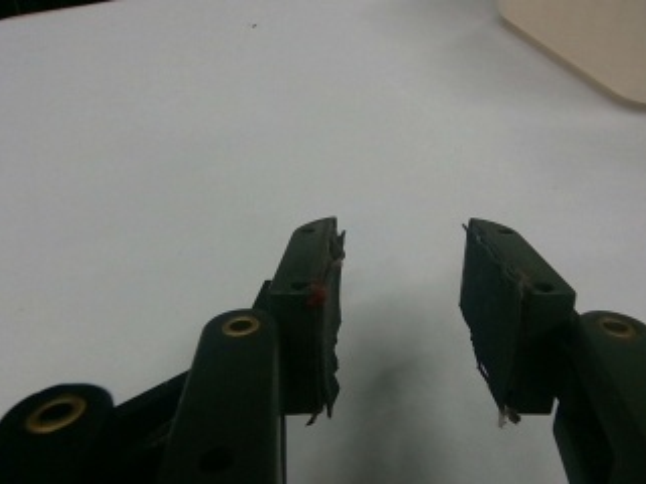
Input: depth of the point at <503, 442>
Output: 11.2 centimetres
Input: which is nearer, the point at <105, 378> or the point at <418, 236>
Output: the point at <105, 378>
Input: Can you tell how far the point at <570, 128> is from the camera?
Output: 19.4 centimetres
Input: distance camera the point at <588, 128>
Output: 19.3 centimetres
Input: Would the point at <41, 57> be more than 60 centimetres from the camera in this shot? Yes or no?
Output: no
